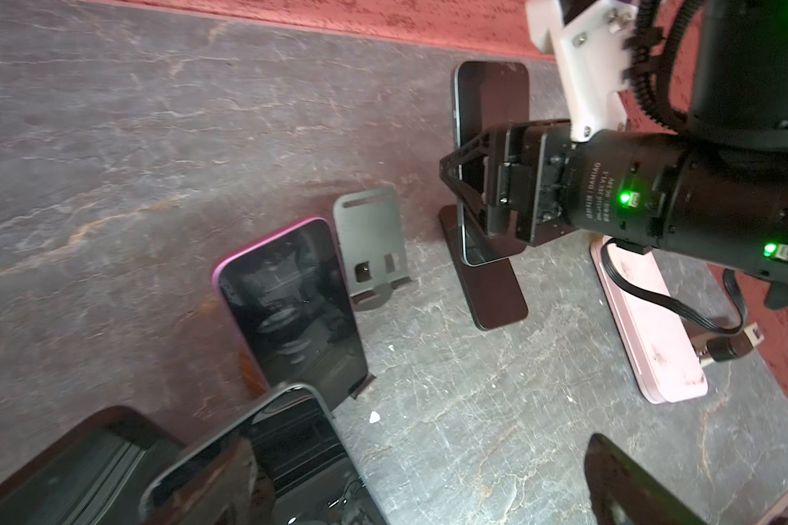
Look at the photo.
Still short of the phone at pixel column 280, row 288 after the jaws advance 8 in straight ahead? Yes or no?
No.
Lateral offset direction of the phone at pixel column 280, row 288 relative to the TCP: left or right? Use a full sentence.
To center on the phone at pixel column 280, row 288, the arm must translate left.
teleop check: sideways distance from claw to the pink case at pixel column 665, row 362? Use a full sentence.
To line the gripper up with the pink case at pixel column 665, row 362, it needs to move 11.6 in to the right.
